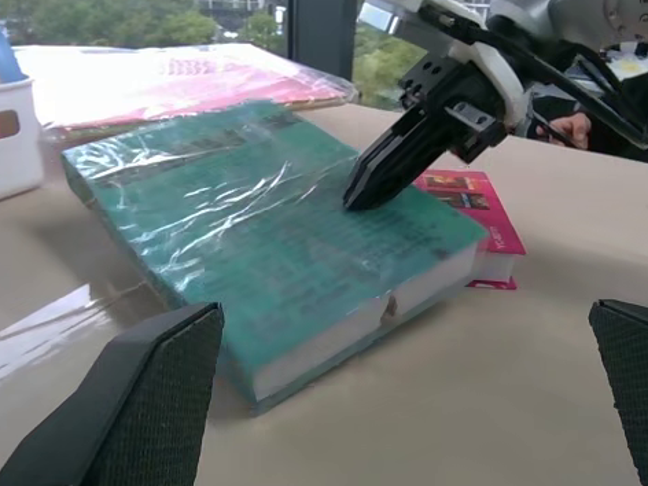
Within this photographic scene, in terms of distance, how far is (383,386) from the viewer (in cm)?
24.6

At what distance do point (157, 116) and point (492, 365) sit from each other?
304mm

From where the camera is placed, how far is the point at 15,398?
236mm

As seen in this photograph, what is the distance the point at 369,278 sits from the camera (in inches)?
10.27

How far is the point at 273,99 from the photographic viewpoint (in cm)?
49.2

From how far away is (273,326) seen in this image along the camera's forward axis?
0.233m

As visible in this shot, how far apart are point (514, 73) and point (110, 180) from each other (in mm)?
235

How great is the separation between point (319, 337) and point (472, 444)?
0.079 meters

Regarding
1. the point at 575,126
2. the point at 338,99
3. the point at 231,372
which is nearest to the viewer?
the point at 231,372

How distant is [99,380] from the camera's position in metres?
0.070

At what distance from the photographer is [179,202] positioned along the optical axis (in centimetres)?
31.1

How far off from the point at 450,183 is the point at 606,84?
12.9cm

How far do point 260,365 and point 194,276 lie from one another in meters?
0.065

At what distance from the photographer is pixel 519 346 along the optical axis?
276mm

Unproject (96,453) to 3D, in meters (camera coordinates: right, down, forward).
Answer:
(-0.025, 0.023, 0.059)

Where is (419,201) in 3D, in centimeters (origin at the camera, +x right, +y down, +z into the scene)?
(5.6, -2.4, 31.3)

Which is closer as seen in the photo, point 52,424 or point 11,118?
point 52,424

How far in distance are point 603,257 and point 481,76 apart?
0.177 m

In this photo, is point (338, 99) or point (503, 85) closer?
point (503, 85)

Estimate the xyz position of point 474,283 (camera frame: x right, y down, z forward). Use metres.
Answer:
(0.093, 0.025, 0.328)

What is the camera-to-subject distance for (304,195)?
0.320m

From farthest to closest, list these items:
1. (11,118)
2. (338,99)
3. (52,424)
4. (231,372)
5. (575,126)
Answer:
(575,126) > (338,99) > (11,118) > (231,372) > (52,424)

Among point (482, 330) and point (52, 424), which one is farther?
point (482, 330)
